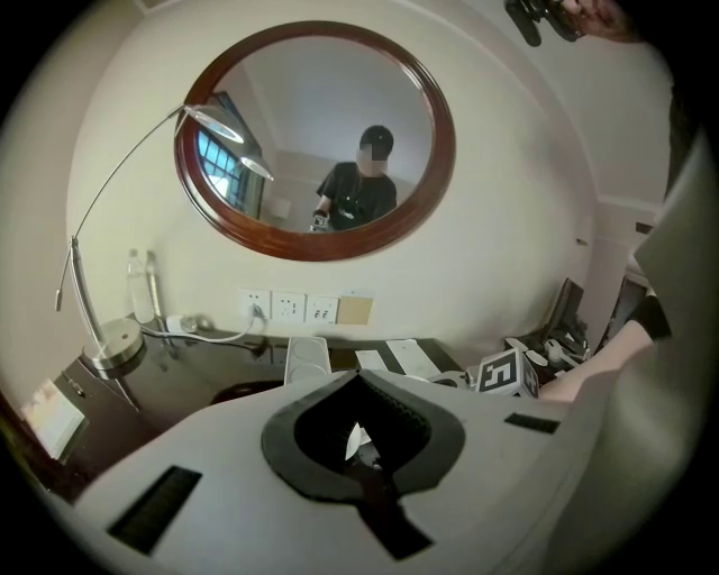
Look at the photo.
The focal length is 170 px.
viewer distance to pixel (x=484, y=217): 52.3 centimeters.
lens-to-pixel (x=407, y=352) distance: 51.3 centimeters.
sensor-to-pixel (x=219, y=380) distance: 27.8 centimeters.
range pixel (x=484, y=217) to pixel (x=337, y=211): 55.2 centimeters.
